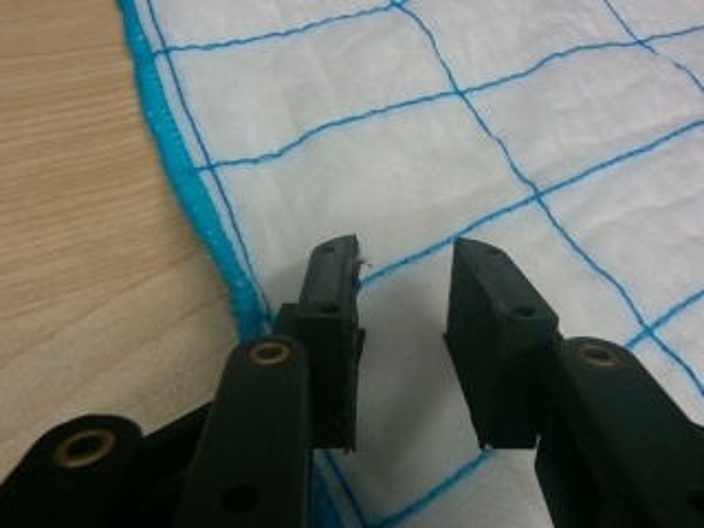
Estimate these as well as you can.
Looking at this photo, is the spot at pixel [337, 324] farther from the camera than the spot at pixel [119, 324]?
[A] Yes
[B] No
[B] No

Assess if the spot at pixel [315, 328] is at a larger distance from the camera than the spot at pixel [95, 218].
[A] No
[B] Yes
[A] No

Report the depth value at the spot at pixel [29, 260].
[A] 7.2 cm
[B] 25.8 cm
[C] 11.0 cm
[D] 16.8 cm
[C] 11.0 cm

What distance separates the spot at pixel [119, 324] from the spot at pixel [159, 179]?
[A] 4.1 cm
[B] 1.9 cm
[A] 4.1 cm

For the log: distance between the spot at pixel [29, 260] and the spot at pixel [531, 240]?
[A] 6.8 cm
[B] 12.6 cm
[B] 12.6 cm

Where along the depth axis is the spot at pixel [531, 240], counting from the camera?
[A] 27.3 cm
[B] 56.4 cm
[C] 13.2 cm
[C] 13.2 cm

